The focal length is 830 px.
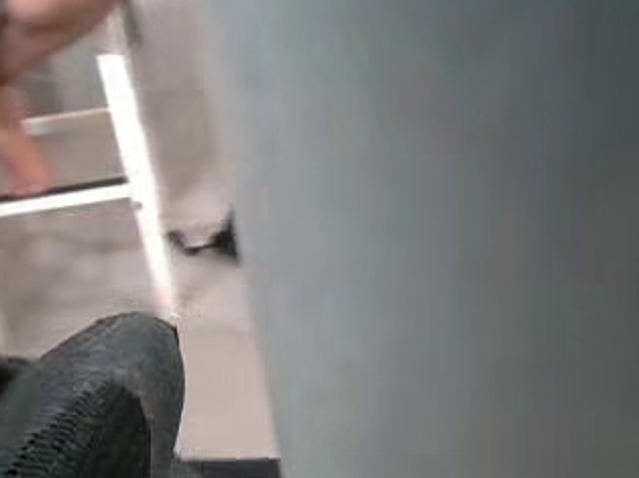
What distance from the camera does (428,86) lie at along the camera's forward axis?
46 mm

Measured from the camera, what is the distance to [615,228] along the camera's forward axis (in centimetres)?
4.7

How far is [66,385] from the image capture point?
0.257 ft

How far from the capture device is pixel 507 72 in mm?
44

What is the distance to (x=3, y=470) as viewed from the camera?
0.224 ft

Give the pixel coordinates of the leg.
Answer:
(599, 253)

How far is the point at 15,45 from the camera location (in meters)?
1.100

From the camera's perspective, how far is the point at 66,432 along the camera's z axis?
0.238 feet

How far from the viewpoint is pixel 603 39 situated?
4.5 cm
